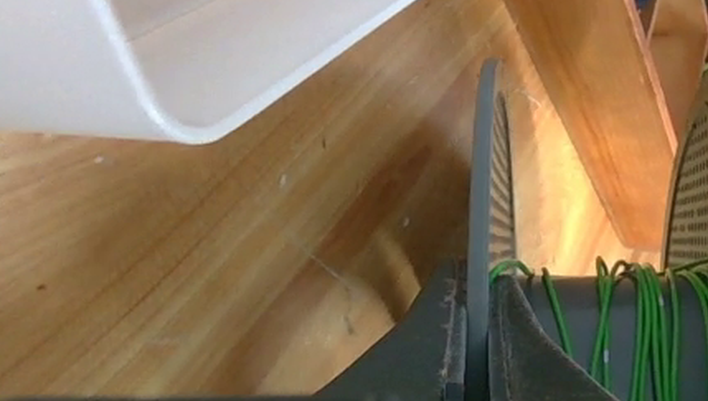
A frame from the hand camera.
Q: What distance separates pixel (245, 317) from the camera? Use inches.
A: About 7 inches
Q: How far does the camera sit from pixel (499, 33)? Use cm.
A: About 27 centimetres
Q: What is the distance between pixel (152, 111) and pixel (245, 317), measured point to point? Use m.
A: About 0.10 metres
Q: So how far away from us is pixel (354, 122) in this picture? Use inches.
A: About 8 inches
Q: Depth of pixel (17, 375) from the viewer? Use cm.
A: About 14 centimetres
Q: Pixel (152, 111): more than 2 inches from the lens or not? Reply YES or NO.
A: YES
